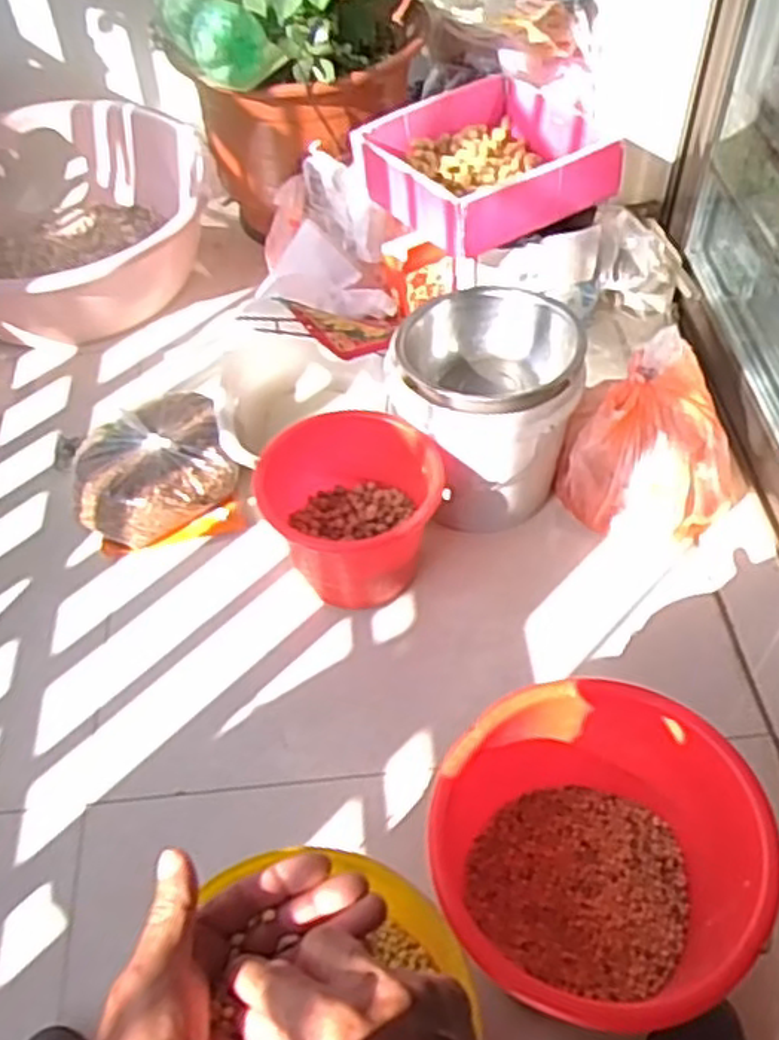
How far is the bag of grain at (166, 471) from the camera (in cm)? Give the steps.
Edges: (74, 509), (220, 441)
Actual size ≈ 23.0 cm
Size in the image = √((220 - 74)² + (509 - 441)²) = 161 px
Focal length ≈ 890 px
Depth = focal length · actual size / size in the image = 890 · 23.0 / 161 = 127.1 cm
